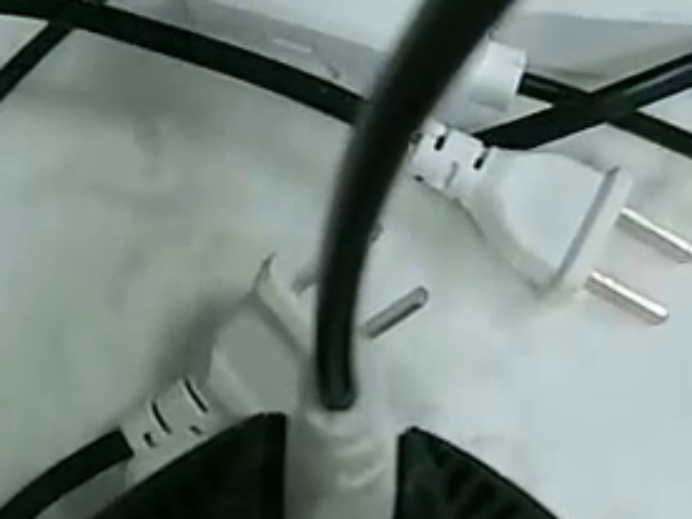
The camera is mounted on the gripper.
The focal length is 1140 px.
Input: Assess if the spot at (440, 495) is at a larger distance from the camera than the spot at (234, 141).
Output: no
Input: What's the z-distance of the spot at (507, 490) from the camera?
Output: 122 millimeters
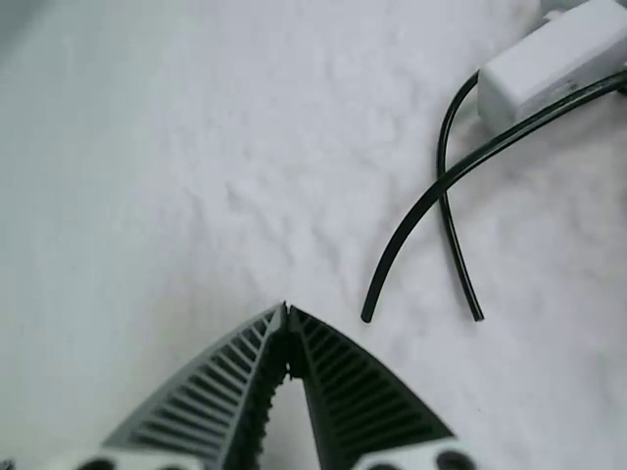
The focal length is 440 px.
Input: Assess if the spot at (278, 446) is at a larger distance from the camera than the white socket block at pixel (554, 59).
Output: yes
Input: What's the z-distance of the spot at (153, 411) from the camera?
Output: 87 millimeters
